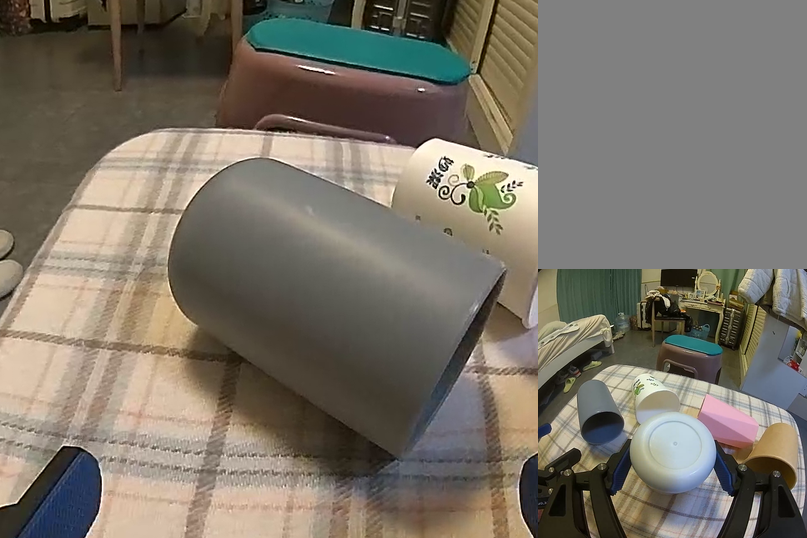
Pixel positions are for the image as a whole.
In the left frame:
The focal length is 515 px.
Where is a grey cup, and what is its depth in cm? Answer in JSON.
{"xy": [328, 304], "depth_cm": 14.1}
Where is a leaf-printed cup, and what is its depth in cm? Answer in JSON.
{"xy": [495, 230], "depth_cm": 19.5}
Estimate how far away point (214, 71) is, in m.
1.726
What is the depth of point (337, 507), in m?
0.156
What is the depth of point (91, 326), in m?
0.198
